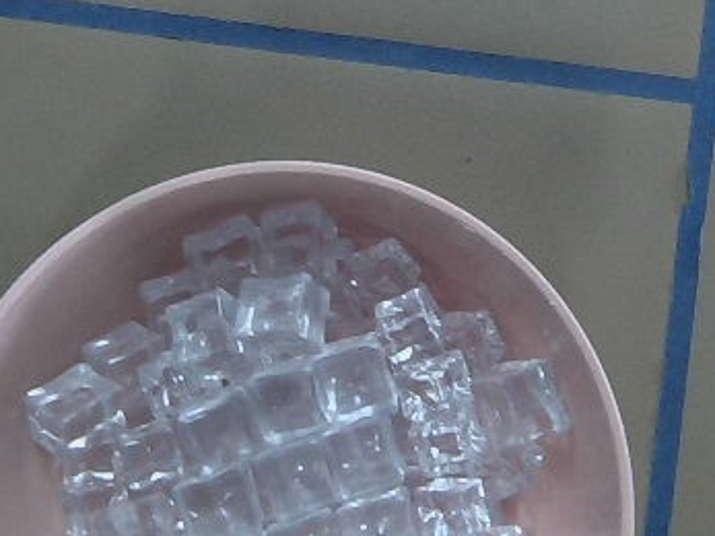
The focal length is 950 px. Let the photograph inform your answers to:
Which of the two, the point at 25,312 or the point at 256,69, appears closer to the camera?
the point at 25,312

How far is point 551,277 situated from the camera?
0.37 m

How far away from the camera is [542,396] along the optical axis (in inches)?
12.12

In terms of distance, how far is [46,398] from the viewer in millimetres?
318

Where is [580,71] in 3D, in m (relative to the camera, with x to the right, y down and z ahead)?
(0.088, -0.078, 0.375)

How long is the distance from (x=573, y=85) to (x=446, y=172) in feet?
0.20

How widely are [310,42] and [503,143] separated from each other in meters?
0.09

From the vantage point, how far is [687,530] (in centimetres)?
37.3

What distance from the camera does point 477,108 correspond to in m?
0.37

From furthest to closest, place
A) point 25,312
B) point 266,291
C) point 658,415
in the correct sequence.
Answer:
point 658,415 → point 266,291 → point 25,312

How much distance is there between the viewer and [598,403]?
0.28 meters

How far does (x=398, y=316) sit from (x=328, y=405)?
3.7cm

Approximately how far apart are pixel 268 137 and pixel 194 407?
116 millimetres

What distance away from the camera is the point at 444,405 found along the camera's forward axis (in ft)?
1.04

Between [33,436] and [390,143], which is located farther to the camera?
[390,143]

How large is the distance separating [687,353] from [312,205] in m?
0.17

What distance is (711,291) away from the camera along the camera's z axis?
14.72 inches

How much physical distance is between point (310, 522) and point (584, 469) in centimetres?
9.0

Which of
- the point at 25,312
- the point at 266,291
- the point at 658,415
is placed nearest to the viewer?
the point at 25,312

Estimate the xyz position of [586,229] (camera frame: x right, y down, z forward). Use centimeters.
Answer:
(9.0, -1.5, 37.4)

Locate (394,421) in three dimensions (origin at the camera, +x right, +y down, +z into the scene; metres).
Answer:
(0.012, 0.051, 0.315)

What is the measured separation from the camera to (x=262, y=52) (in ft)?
1.23

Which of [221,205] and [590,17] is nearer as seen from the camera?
[221,205]
